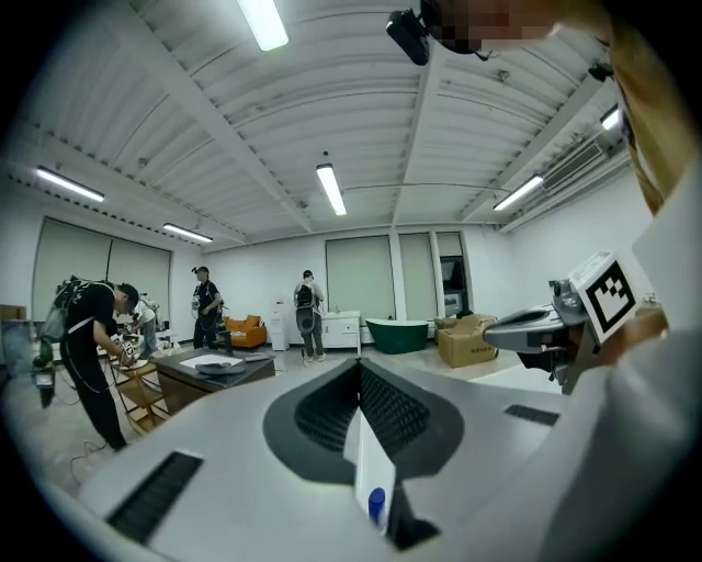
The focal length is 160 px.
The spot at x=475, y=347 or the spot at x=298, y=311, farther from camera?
the spot at x=298, y=311

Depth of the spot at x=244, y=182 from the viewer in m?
1.99 m

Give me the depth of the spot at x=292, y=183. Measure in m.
2.25 m

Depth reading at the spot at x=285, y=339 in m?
3.48 m

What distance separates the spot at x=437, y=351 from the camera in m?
2.73 m

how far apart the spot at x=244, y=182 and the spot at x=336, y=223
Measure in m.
2.07 m

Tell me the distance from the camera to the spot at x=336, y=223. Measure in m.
3.65 m

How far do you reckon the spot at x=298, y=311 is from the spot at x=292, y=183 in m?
2.08 m

